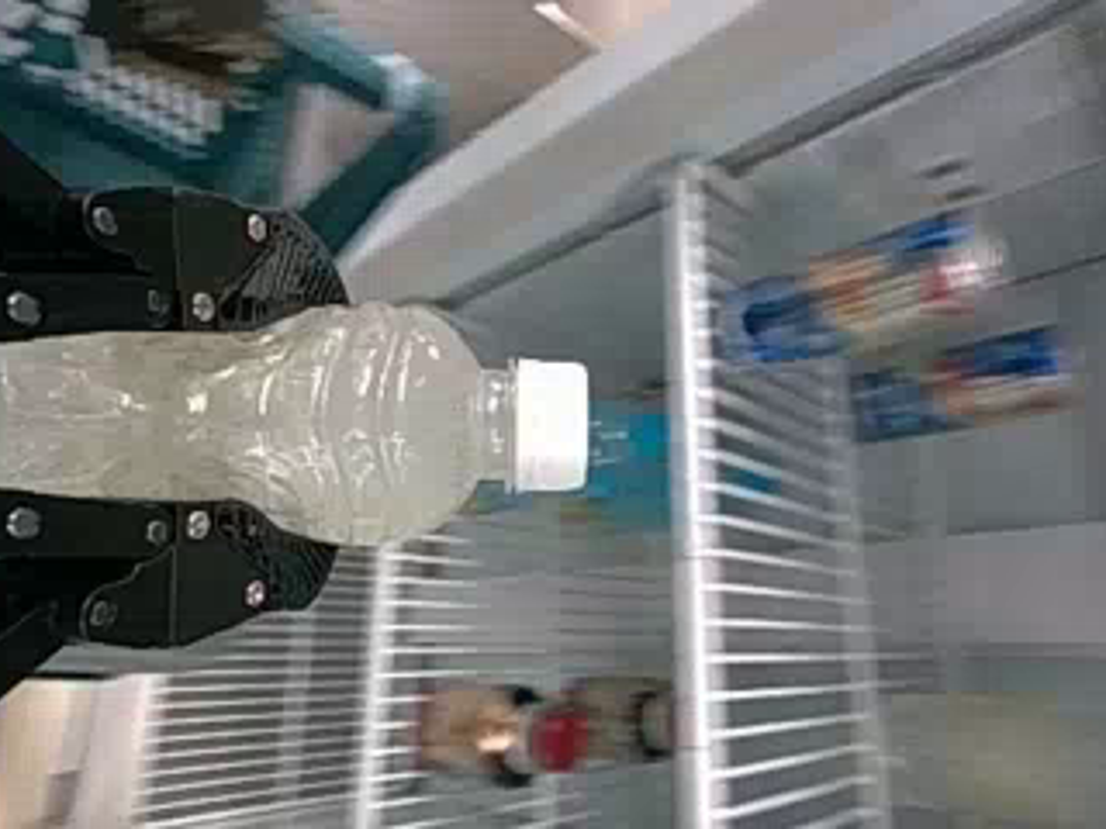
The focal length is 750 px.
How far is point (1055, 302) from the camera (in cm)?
58.8
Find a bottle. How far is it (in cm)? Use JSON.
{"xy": [499, 734], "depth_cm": 46.8}
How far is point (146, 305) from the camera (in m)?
0.12
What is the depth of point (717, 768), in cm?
33.3
